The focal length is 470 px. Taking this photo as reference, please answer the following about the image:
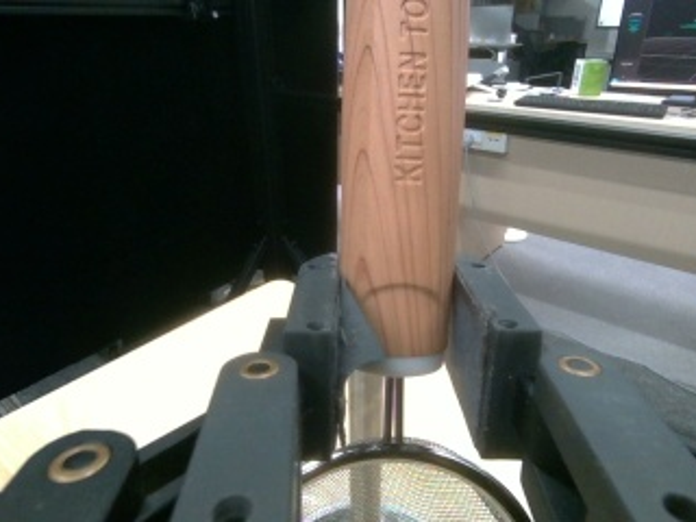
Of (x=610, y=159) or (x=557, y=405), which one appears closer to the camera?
(x=557, y=405)

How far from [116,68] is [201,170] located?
0.348 meters

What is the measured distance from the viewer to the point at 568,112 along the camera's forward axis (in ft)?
4.542

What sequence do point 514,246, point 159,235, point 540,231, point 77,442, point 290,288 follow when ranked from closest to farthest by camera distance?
1. point 77,442
2. point 290,288
3. point 159,235
4. point 540,231
5. point 514,246

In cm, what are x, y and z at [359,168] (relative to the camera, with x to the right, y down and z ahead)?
(0.2, -1.8, 9.1)

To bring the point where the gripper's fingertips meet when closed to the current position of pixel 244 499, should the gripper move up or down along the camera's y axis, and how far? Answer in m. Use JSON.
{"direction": "down", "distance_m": 0.018}

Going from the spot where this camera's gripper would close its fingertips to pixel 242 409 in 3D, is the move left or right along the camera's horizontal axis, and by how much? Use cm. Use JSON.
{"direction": "left", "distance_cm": 2.3}

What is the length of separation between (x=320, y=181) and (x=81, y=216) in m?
0.754

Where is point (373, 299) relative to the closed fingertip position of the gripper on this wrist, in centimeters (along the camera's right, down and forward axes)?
(-0.4, 0.1, -1.8)

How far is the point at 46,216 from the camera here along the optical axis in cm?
106.9

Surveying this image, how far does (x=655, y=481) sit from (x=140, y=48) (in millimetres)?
1334

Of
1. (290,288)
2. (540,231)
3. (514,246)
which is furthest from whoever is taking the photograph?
(514,246)

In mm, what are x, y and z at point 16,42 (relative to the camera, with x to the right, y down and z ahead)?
(-665, -438, 941)

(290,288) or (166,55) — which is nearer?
(290,288)

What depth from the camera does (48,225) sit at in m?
1.076

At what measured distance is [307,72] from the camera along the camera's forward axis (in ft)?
4.745

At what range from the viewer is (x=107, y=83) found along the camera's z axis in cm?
110.4

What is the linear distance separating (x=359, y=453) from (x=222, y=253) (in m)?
1.490

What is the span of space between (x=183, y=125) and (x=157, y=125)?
8.0 cm

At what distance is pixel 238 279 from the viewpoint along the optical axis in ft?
5.045

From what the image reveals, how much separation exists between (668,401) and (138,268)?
1600 mm

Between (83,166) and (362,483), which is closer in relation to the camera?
(362,483)

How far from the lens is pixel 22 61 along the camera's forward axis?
0.958 metres

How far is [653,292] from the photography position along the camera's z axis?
1.961m

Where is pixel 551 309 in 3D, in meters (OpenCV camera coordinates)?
(0.804, 0.194, 1.863)

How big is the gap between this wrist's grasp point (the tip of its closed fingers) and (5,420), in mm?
526

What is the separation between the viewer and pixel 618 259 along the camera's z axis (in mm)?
2218
